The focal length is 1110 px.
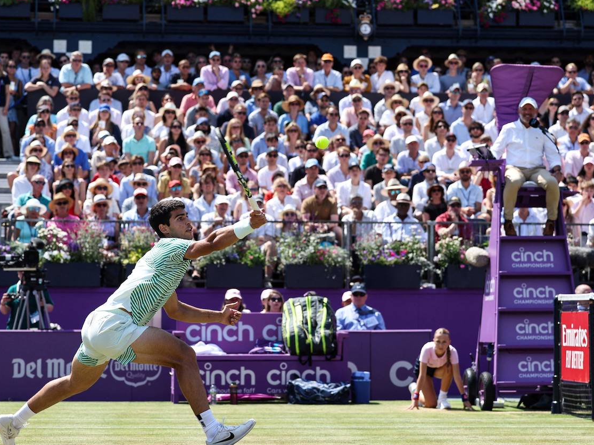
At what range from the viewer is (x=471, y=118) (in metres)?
20.0

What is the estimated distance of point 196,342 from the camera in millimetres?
14223

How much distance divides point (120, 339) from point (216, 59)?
14.8 meters

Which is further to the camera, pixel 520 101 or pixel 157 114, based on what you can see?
pixel 157 114

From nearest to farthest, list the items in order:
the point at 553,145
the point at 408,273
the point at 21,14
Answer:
the point at 553,145 < the point at 408,273 < the point at 21,14

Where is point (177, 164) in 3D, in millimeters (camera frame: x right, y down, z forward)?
(-1786, -867, 16595)

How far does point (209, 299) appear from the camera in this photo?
1557 cm

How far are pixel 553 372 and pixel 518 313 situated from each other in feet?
3.51

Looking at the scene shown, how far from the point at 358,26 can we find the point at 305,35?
1218 mm

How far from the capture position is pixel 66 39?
24.5m

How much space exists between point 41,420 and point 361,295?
519cm

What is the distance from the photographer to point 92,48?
80.6 ft

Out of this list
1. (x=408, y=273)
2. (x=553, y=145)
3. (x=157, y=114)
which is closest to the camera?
(x=553, y=145)

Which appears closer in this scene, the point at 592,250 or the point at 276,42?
the point at 592,250

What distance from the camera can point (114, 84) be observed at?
21487 mm

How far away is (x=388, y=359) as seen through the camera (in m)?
14.3

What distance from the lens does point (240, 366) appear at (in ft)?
44.9

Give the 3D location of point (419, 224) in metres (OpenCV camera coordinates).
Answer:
(1.76, 0.03, 15.92)

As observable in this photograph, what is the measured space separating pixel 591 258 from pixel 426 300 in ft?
8.81

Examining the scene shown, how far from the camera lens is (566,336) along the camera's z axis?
12.0m

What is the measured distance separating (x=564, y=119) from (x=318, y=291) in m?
6.88

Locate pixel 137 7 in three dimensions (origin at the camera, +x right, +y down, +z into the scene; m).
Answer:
(-3.57, -4.82, 24.85)
